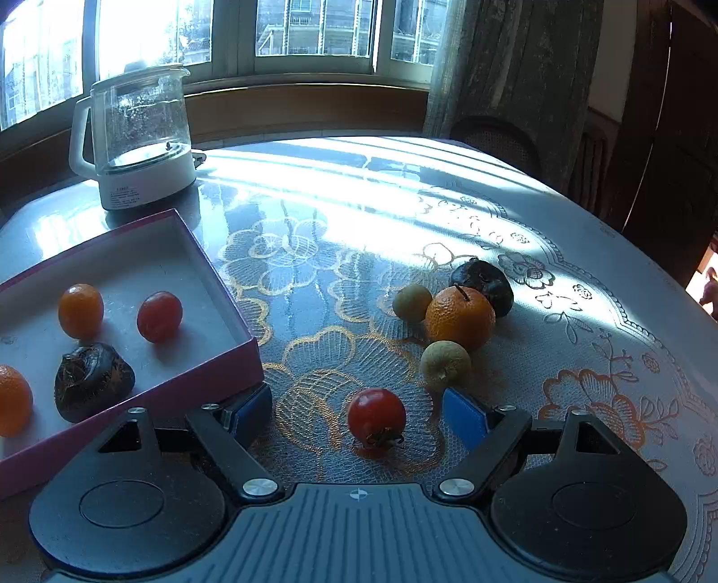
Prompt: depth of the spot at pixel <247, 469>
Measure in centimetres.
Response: 6.6

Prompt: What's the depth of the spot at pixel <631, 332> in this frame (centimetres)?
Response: 22.1

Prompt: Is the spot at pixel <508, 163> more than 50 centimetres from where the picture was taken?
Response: Yes

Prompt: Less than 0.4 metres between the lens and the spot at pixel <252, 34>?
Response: No

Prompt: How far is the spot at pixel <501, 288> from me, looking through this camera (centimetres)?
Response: 21.0

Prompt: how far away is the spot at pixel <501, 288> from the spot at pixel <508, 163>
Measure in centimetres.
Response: 111.4

